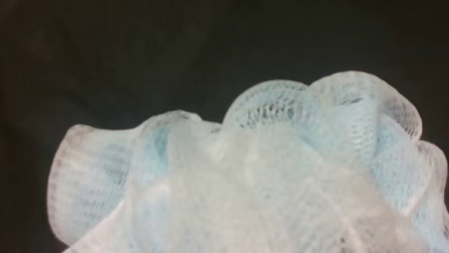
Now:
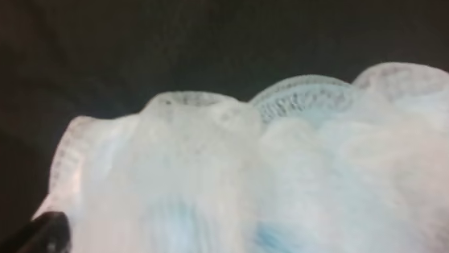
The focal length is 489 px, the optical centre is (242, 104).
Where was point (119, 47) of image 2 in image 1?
[128, 64]
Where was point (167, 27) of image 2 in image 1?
[171, 50]
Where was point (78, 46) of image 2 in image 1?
[92, 61]
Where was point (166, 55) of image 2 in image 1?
[168, 73]
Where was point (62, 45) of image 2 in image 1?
[78, 59]
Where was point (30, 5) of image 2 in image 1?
[53, 23]
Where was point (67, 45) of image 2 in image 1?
[83, 60]
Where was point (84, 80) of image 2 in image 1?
[95, 91]
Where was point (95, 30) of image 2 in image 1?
[108, 48]
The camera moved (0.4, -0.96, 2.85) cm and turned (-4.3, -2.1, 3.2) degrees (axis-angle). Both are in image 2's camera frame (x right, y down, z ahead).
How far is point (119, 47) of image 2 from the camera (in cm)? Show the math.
In image 1: (128, 64)
Lens distortion: small
Without the rotation = (128, 64) rotated by (4.3, 2.1, -3.2) degrees = (143, 33)
Disparity in x = 143 - 119 = 24 px
Pixels from centre = 143 - 242 = -99 px
Depth = (focal length * move right - pixels from centre * move ahead) / disparity = (489 * 0.4 - (-99) * 2.85) / 24 = (195.6 - (-282.15)) / 24 = 477.75 / 24 = 19.9 cm
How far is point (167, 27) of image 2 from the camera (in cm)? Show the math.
In image 1: (171, 50)
Lens distortion: small
Without the rotation = (171, 50) rotated by (4.3, 2.1, -3.2) degrees = (185, 16)
Disparity in x = 185 - 167 = 18 px
Pixels from centre = 185 - 242 = -57 px
Depth = (focal length * move right - pixels from centre * move ahead) / disparity = (489 * 0.4 - (-57) * 2.85) / 18 = (195.6 - (-162.45)) / 18 = 358.05 / 18 = 19.9 cm
